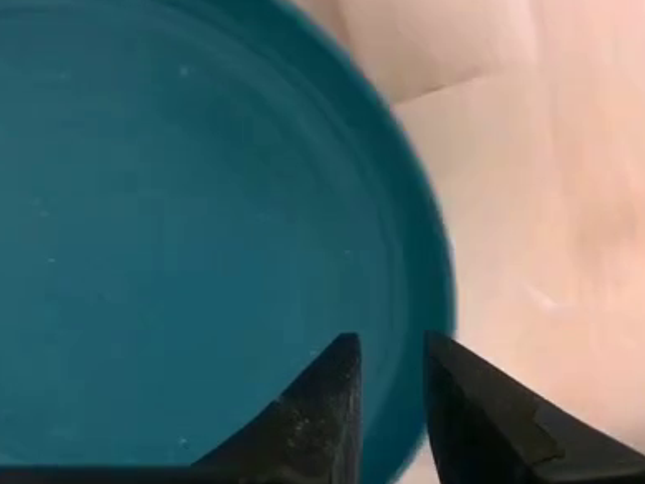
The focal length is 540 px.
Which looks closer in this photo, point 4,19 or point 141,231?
point 4,19

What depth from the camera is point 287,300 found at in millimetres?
156

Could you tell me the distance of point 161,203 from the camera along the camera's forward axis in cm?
14.5

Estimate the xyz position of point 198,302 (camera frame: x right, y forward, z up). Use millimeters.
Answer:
(-36, 157, -18)

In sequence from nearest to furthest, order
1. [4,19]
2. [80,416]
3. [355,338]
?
1. [355,338]
2. [4,19]
3. [80,416]

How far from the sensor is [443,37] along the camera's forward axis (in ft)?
0.47

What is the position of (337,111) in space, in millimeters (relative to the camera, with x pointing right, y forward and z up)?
(4, 135, 32)

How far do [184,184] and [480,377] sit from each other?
0.304ft

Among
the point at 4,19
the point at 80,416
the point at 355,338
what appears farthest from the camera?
the point at 80,416

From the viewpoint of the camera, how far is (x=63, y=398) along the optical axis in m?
0.17

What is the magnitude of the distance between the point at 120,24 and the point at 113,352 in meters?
0.09

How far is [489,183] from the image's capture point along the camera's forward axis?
160mm

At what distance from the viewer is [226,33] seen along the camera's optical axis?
0.416 feet

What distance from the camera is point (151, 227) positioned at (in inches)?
5.82

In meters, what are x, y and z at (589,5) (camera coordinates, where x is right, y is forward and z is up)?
(0.070, 0.140, 0.062)

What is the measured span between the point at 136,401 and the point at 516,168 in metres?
0.14

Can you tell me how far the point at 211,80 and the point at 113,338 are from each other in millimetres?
82

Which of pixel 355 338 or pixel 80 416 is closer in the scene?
pixel 355 338

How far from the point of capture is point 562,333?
180 mm

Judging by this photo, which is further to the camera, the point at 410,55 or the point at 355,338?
the point at 410,55

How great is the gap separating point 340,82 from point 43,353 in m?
0.12

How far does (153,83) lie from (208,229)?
0.04 m

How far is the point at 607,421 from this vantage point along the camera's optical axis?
7.68 inches
